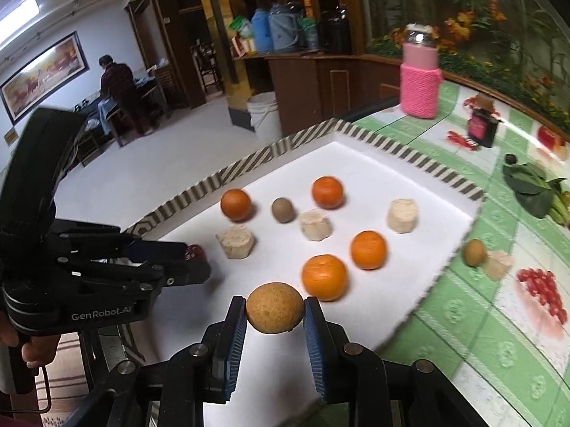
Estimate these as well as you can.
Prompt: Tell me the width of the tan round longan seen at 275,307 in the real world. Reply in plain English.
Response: Roughly 2.7 cm.

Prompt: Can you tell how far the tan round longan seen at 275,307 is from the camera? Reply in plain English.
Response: Somewhere near 10.6 cm.

